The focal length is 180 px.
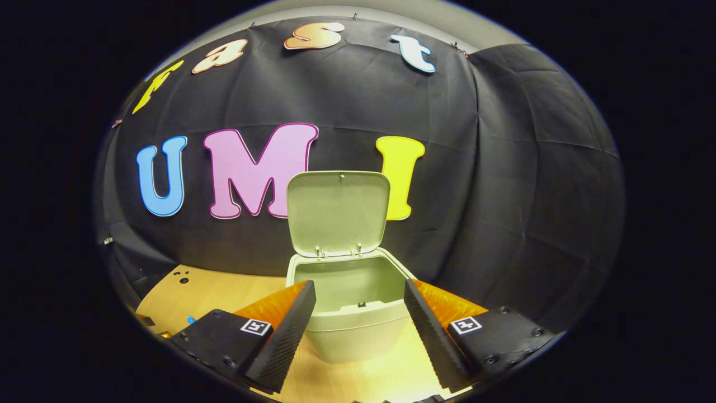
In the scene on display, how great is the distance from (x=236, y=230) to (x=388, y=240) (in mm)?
531

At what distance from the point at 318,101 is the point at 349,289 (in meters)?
0.572

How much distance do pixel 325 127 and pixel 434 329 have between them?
503 millimetres

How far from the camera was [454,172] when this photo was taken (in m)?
0.570

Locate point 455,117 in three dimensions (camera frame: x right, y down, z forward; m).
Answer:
(0.344, -0.358, 0.493)

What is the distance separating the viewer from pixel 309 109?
0.409 metres

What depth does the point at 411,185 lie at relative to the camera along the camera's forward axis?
0.555 meters

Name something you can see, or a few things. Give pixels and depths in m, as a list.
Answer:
- bin [358,329]: 0.194 m

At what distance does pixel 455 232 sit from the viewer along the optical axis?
2.177 ft

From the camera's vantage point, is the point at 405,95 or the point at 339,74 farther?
the point at 405,95

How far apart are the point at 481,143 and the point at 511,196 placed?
0.830 feet

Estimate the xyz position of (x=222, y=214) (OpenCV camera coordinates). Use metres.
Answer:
(-0.434, 0.025, 0.454)

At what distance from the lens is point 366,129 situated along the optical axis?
18.11 inches

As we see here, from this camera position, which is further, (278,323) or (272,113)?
(272,113)

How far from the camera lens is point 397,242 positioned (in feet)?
2.087

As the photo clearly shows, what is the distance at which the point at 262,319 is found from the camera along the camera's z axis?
73 mm

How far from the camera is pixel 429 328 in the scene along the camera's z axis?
7.3 centimetres

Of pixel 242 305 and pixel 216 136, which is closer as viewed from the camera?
pixel 216 136
